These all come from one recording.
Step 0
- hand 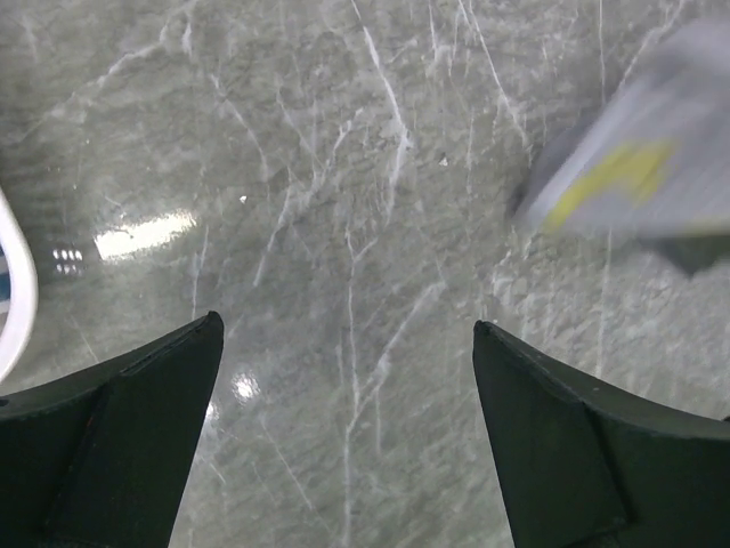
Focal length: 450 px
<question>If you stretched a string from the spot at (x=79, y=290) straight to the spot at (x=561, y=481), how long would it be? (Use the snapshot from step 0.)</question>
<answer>12.7 in</answer>
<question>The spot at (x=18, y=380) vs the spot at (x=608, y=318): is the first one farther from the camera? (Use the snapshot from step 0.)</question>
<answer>nope</answer>
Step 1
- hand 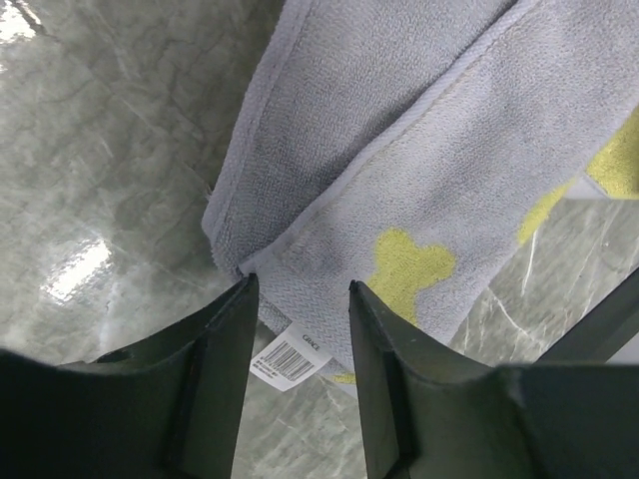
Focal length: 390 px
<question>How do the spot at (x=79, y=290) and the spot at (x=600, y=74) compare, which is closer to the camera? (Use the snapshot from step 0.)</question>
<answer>the spot at (x=79, y=290)</answer>
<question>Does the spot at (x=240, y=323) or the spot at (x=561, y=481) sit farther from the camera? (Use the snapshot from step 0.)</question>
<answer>the spot at (x=240, y=323)</answer>
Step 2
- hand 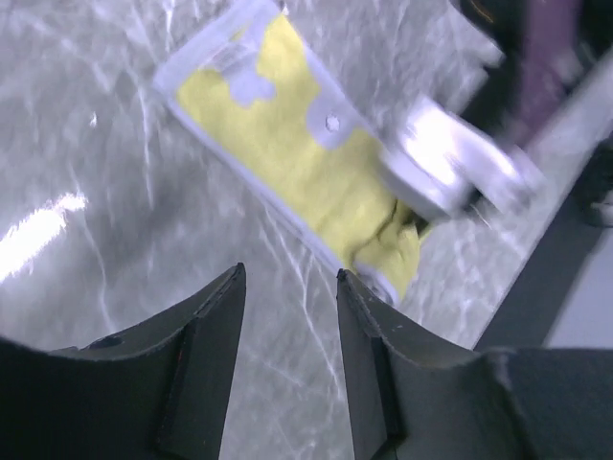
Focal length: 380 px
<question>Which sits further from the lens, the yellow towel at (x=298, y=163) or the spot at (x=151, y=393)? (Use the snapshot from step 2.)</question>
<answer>the yellow towel at (x=298, y=163)</answer>
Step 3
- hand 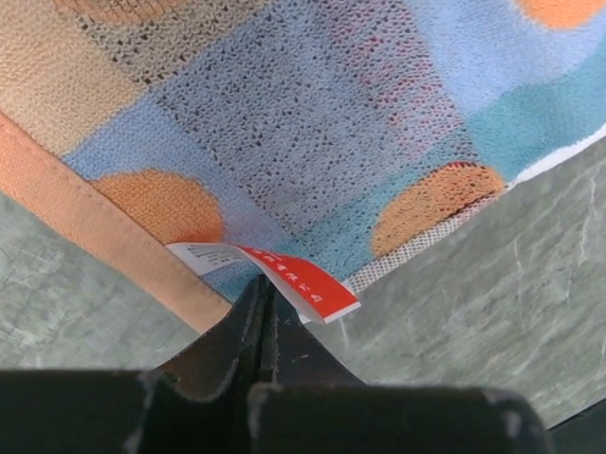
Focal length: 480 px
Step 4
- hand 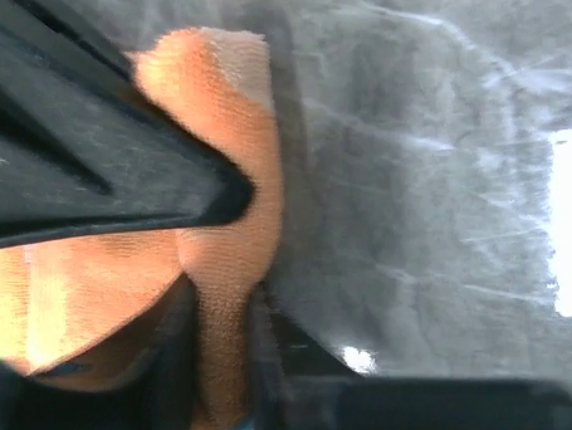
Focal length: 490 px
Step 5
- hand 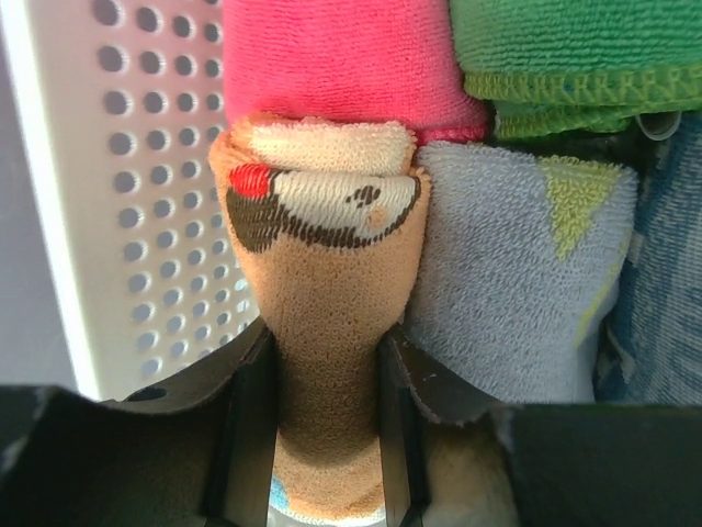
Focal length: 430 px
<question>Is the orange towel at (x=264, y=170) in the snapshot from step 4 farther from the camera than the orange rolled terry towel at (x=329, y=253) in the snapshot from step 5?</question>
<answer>yep</answer>
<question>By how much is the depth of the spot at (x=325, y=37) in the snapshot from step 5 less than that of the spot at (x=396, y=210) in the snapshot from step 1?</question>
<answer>2.9 in</answer>
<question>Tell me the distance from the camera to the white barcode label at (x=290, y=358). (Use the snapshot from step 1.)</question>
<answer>7.3 in</answer>
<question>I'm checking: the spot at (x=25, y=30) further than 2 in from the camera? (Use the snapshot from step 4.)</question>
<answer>yep</answer>
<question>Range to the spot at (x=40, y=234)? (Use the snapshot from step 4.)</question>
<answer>4.6 in</answer>
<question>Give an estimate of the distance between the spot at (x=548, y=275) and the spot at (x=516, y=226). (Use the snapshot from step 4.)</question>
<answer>0.6 in</answer>
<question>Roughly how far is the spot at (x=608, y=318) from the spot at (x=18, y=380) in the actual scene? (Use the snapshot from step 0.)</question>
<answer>21.0 in</answer>
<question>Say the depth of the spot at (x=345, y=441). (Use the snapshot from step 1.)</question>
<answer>10.3 in</answer>
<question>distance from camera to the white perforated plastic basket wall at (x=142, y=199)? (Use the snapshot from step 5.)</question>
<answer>5.4 in</answer>
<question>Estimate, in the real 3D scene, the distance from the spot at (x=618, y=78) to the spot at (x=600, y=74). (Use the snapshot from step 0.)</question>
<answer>1.0 in</answer>
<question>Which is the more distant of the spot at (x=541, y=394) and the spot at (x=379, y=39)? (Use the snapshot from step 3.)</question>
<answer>the spot at (x=541, y=394)</answer>
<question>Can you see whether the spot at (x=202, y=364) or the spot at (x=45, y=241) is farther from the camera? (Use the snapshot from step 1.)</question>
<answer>the spot at (x=45, y=241)</answer>
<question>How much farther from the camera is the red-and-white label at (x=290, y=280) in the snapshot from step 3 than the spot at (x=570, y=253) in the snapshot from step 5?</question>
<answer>1.0 in</answer>
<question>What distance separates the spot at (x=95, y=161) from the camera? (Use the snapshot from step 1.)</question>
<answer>4.6 in</answer>
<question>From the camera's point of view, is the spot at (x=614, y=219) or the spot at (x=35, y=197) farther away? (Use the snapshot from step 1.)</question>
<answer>the spot at (x=614, y=219)</answer>
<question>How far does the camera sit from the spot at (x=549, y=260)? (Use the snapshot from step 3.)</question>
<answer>7.7 in</answer>
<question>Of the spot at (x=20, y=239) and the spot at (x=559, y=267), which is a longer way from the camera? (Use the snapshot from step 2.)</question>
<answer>the spot at (x=559, y=267)</answer>
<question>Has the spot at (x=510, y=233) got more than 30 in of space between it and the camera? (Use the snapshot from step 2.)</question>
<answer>nope</answer>
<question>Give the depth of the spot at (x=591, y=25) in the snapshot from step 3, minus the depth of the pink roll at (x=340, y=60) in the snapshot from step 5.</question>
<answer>1.4 in</answer>
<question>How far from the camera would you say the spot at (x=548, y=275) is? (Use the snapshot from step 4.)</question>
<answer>5.1 in</answer>
